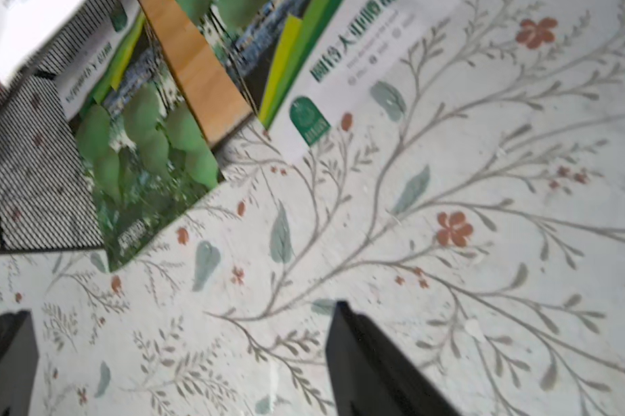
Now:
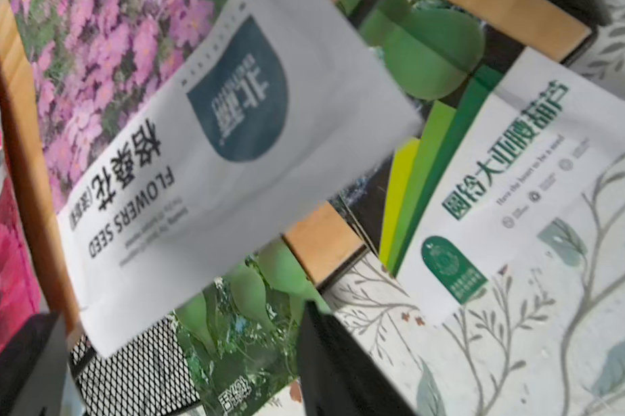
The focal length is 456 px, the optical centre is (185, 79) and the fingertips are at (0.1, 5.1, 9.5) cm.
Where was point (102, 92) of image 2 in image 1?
out of view
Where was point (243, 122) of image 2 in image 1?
out of view
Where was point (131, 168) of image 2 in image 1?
out of view
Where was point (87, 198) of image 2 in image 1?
out of view
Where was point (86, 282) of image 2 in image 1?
[0, 31]
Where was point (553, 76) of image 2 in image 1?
out of view
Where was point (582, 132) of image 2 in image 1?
[411, 8]
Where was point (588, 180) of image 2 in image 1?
[408, 44]
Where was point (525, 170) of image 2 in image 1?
[370, 39]
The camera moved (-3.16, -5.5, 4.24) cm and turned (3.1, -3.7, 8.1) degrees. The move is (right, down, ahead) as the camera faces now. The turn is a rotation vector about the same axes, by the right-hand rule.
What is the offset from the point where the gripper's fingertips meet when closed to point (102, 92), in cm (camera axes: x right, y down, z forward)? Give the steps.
Match in image 1: out of view, so can't triangulate
Estimated depth ≈ 14.1 cm
Right of the camera = (x - centre x) × depth / focal length = (102 - 185) × 14.1 / 456 = -2.6 cm
Down from the camera = (y - centre y) × depth / focal length = (92 - 79) × 14.1 / 456 = 0.4 cm
From the fingertips = (right, down, depth) - fingertips = (-2.6, 0.4, 14.1) - (0.1, 5.1, 9.5) = (-2.7, -4.7, 4.6) cm
If I closed now, would that point be between the fingertips? no
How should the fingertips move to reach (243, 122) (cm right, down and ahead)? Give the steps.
Match in image 1: out of view, so can't triangulate
Estimated depth ≈ 9.7 cm
Right of the camera = (x - centre x) × depth / focal length = (243 - 185) × 9.7 / 456 = 1.2 cm
Down from the camera = (y - centre y) × depth / focal length = (122 - 79) × 9.7 / 456 = 0.9 cm
From the fingertips = (right, down, depth) - fingertips = (1.2, 0.9, 9.7) - (0.1, 5.1, 9.5) = (1.1, -4.2, 0.2) cm
If I closed now, would that point be between the fingertips? no
